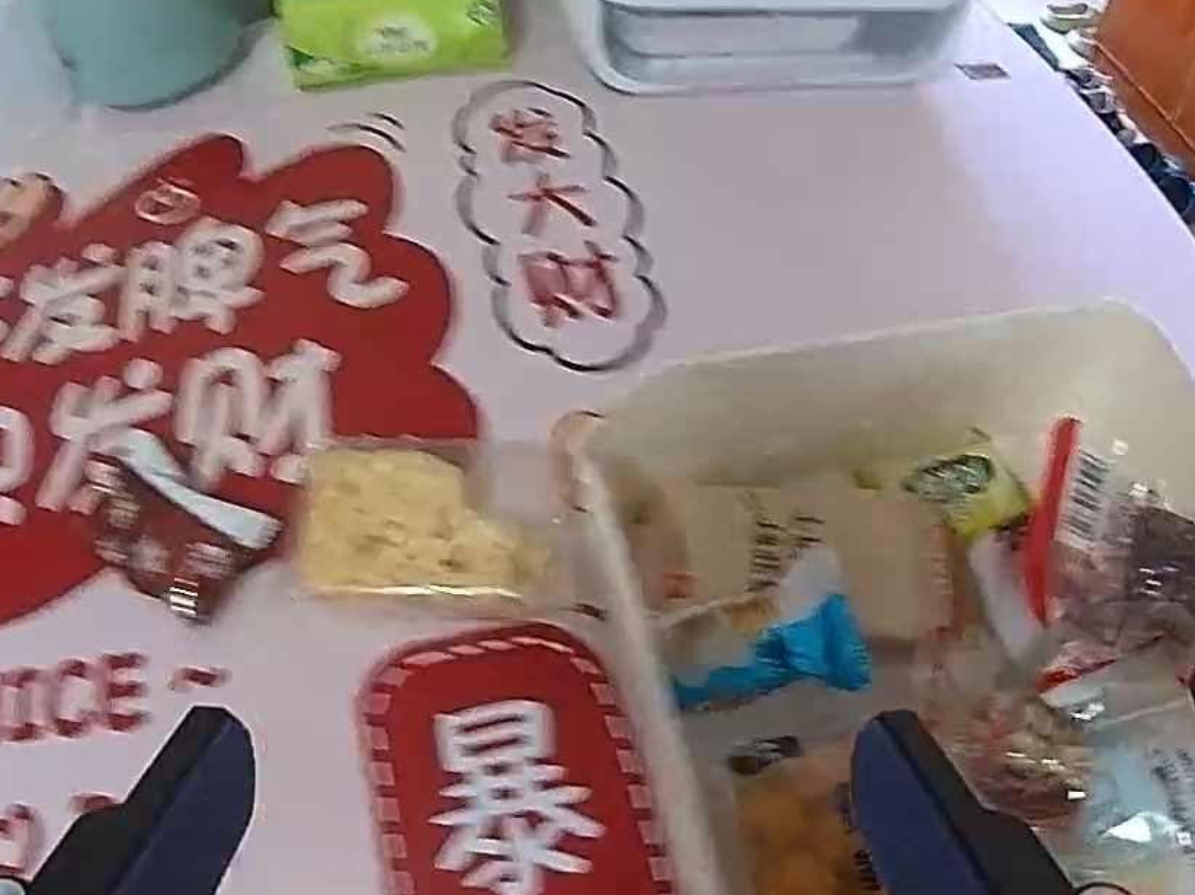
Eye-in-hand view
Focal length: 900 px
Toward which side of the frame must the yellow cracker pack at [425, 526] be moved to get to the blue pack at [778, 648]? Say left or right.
Right
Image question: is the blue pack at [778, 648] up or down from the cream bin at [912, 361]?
Down
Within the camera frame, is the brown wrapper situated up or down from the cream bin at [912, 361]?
Down
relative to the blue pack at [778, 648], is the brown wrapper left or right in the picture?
Left
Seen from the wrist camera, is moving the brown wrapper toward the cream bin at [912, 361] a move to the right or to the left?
Right
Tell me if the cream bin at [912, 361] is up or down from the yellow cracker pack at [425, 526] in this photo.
Up
